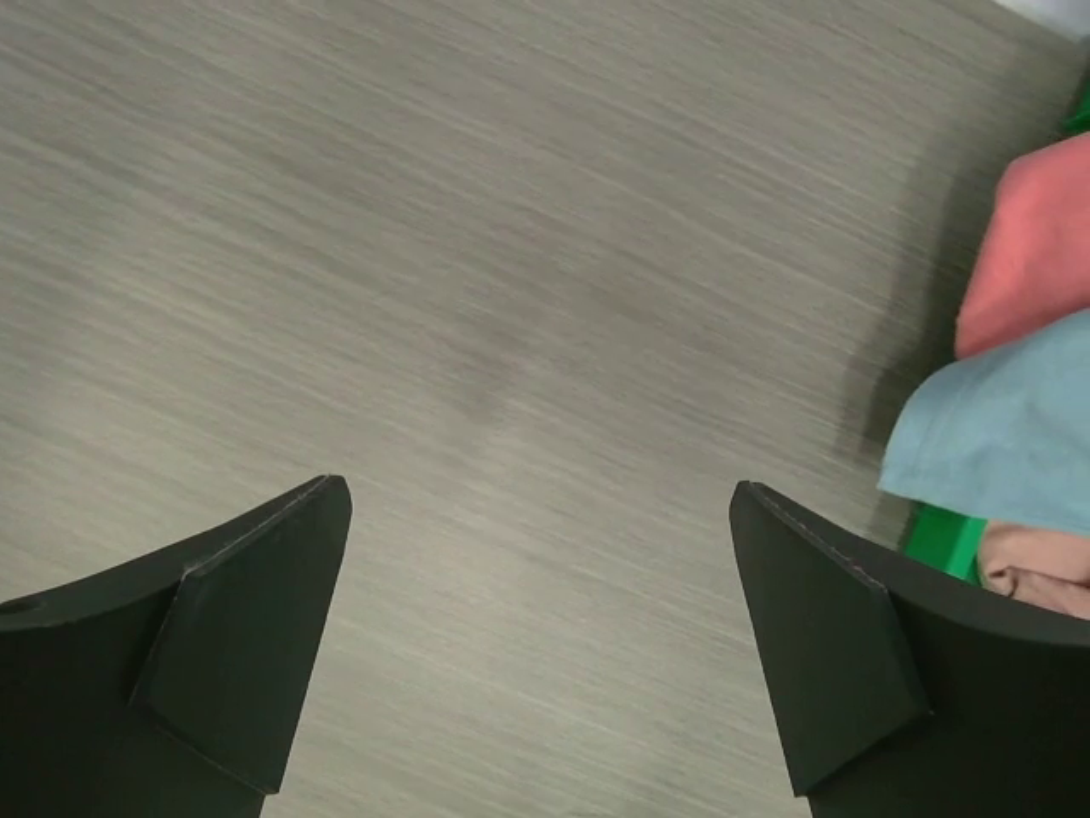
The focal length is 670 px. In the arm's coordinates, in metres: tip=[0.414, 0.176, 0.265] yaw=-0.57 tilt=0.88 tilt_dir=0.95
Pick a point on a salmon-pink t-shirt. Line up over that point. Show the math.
Salmon-pink t-shirt: at (1031, 239)
Going straight down, the gripper lands at: (519, 439)
Error right in the image ≈ 0.250 m
Error up in the image ≈ 0.102 m
Image right, in the arm's axes = (cos(yaw), sin(yaw)) = (cos(-0.57), sin(-0.57)) = (0.842, -0.540)
Image up, in the arm's axes = (-sin(yaw), cos(yaw)) = (0.540, 0.842)
Move = error right × image right + error up × image up = 0.250 × (0.842, -0.540) + 0.102 × (0.540, 0.842) = (0.266, -0.049) m
Target = tip + move = (0.414, 0.176) + (0.266, -0.049) = (0.680, 0.127) m
Distance to move = √(0.266² + (-0.049)²) = 0.270 m
Lined up before moving (within 0.02 m)? 0.270 ≥ 0.02, so no
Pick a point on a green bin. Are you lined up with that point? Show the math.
Green bin: at (937, 537)
Going straight down, the gripper lands at: (519, 439)
Error right in the image ≈ 0.235 m
Error up in the image ≈ -0.054 m
Image right, in the arm's axes = (cos(yaw), sin(yaw)) = (cos(-0.57), sin(-0.57)) = (0.842, -0.540)
Image up, in the arm's axes = (-sin(yaw), cos(yaw)) = (0.540, 0.842)
Move = error right × image right + error up × image up = 0.235 × (0.842, -0.540) + (-0.054) × (0.540, 0.842) = (0.169, -0.172) m
Target = tip + move = (0.414, 0.176) + (0.169, -0.172) = (0.583, 0.004) m
Distance to move = √(0.169² + (-0.172)²) = 0.241 m
Lined up (within 0.02 m)? 0.241 ≥ 0.02, so no
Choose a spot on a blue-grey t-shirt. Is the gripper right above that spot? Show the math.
Blue-grey t-shirt: at (1005, 428)
Going straight down, the gripper lands at: (519, 439)
Error right in the image ≈ 0.241 m
Error up in the image ≈ 0.009 m
Image right, in the arm's axes = (cos(yaw), sin(yaw)) = (cos(-0.57), sin(-0.57)) = (0.842, -0.540)
Image up, in the arm's axes = (-sin(yaw), cos(yaw)) = (0.540, 0.842)
Move = error right × image right + error up × image up = 0.241 × (0.842, -0.540) + 0.009 × (0.540, 0.842) = (0.208, -0.123) m
Target = tip + move = (0.414, 0.176) + (0.208, -0.123) = (0.622, 0.053) m
Distance to move = √(0.208² + (-0.123)²) = 0.242 m
Lined up (within 0.02 m)? 0.242 ≥ 0.02, so no
